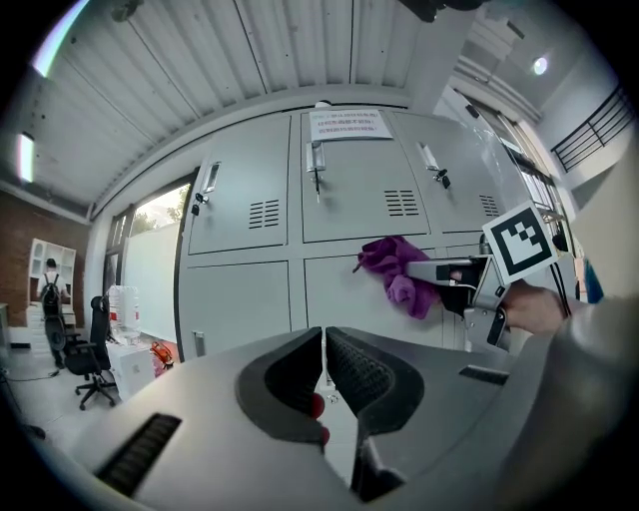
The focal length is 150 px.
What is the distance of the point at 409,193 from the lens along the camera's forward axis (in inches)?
11.25

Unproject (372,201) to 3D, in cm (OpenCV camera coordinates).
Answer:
(10.6, -11.0, 28.7)

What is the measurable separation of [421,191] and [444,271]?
22.2 cm

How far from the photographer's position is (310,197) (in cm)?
29.8

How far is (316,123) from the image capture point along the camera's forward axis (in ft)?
1.12

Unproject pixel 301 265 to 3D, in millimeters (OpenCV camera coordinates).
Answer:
(-36, 20, 272)

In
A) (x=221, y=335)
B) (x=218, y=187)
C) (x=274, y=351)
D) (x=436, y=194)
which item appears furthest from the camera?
(x=218, y=187)

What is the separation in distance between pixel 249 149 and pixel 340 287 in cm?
42.8

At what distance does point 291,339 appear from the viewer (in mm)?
86

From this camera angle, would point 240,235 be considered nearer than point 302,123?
Yes

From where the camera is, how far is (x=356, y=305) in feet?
0.82

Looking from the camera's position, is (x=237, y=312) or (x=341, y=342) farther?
(x=237, y=312)

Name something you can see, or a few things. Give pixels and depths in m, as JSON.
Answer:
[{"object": "cloth", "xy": [400, 268], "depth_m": 0.225}]

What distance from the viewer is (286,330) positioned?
251 mm

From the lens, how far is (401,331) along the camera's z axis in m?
0.24

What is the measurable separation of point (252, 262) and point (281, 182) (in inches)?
7.34

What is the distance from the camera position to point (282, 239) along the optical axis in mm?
284

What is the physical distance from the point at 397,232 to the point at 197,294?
444 millimetres
